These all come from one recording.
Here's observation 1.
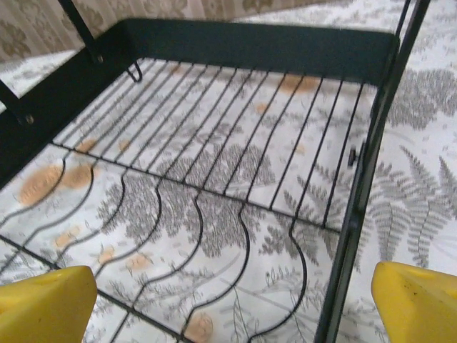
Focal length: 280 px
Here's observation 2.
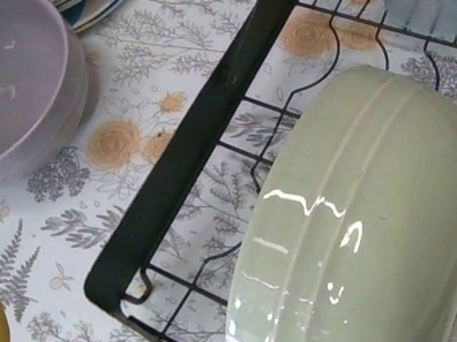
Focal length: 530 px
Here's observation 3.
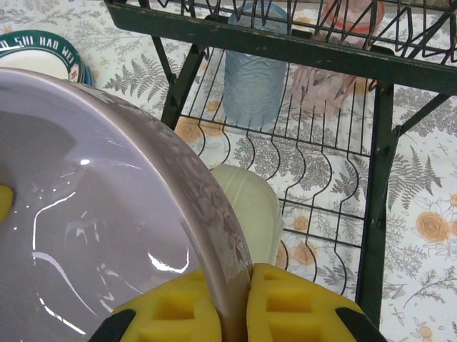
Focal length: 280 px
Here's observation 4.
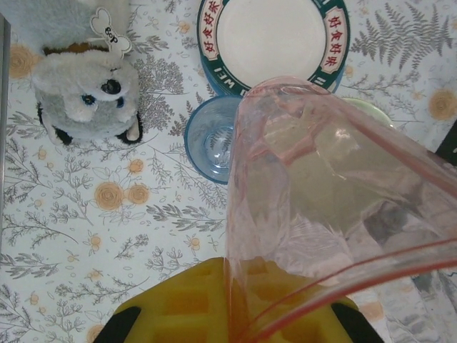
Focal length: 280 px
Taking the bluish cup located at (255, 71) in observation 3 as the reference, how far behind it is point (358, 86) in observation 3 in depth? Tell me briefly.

Roughly 144 mm farther from the camera.

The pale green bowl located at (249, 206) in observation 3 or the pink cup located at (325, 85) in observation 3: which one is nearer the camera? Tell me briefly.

The pale green bowl is closest.

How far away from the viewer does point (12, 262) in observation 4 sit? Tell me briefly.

383 mm, roughly.

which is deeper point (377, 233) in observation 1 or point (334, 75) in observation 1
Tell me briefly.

Point (334, 75) in observation 1 sits farther back.

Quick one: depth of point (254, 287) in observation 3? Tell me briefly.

It's roughly 73 mm from the lens.

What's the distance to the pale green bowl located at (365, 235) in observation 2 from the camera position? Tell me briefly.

174 mm from the camera.

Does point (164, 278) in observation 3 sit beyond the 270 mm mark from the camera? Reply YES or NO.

NO

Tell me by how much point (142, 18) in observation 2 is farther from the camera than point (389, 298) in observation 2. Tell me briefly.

By about 269 mm.

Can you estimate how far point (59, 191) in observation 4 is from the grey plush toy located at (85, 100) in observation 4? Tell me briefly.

The distance is about 155 mm.

